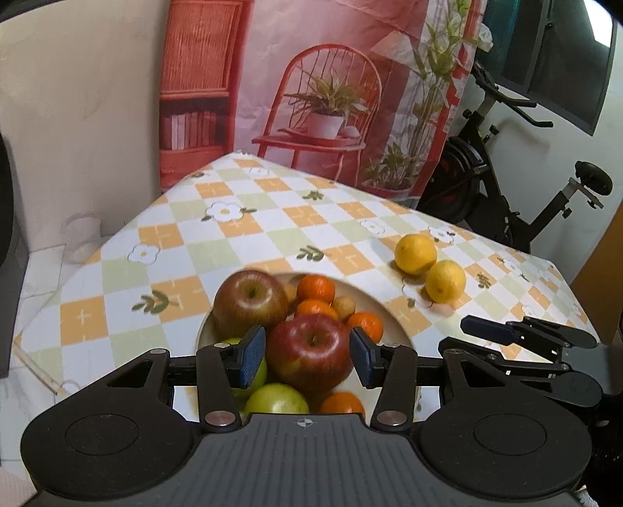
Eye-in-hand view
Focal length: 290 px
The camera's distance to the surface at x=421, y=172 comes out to 128 cm.
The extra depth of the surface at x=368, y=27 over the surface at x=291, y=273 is 39 cm.
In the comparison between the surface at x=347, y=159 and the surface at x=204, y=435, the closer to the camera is the surface at x=204, y=435.
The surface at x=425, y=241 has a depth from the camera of 36 cm.
